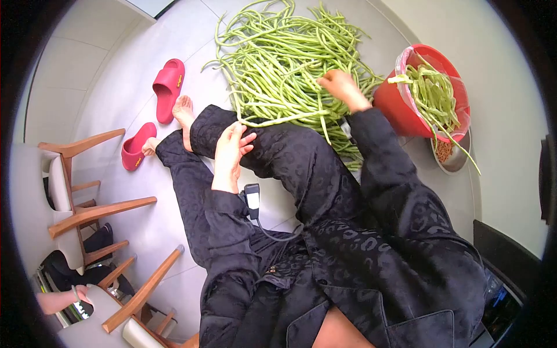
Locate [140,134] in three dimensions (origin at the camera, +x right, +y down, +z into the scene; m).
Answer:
(-0.613, -0.199, 0.577)

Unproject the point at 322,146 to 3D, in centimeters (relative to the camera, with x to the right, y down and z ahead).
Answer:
(8.6, -6.9, 36.2)

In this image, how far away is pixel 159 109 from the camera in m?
0.54

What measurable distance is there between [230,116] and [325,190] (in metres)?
0.37

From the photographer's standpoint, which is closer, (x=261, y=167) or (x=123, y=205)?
(x=261, y=167)

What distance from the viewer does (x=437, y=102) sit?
267 millimetres

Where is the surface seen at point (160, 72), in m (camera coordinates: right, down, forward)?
(-0.477, -0.422, 0.485)

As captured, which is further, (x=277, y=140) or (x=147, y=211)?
(x=147, y=211)

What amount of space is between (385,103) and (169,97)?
2.397 ft

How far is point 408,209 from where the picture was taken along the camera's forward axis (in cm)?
20.2

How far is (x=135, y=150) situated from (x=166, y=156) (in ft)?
0.87

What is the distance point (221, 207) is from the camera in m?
0.31

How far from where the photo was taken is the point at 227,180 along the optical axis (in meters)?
0.32

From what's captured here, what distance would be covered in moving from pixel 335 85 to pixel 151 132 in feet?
2.32

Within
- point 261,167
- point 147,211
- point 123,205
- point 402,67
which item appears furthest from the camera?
point 147,211

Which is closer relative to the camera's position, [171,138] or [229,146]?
[229,146]

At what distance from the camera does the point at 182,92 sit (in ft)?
1.83

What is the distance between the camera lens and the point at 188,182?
1.656ft

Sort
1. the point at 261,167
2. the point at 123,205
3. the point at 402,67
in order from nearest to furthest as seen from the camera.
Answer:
the point at 402,67
the point at 261,167
the point at 123,205

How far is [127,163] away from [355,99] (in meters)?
0.91

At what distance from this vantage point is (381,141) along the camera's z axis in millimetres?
272

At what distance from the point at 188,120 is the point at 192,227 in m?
0.33

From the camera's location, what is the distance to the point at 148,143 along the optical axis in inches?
20.77
